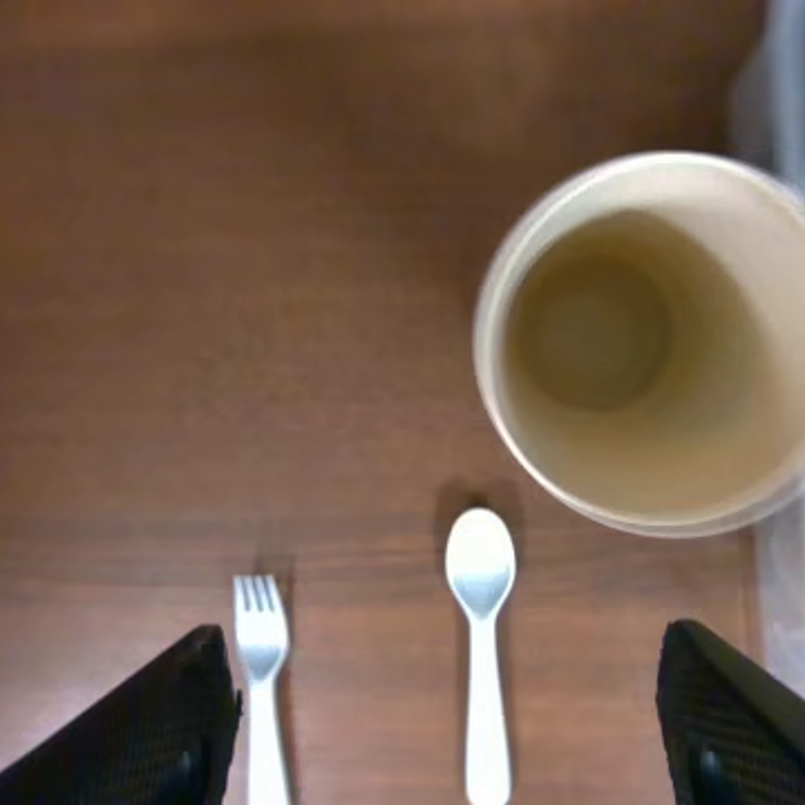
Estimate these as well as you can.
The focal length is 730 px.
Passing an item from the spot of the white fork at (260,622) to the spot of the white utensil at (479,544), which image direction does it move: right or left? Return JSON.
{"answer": "right"}
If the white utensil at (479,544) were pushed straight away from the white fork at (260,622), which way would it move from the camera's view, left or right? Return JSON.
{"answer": "right"}
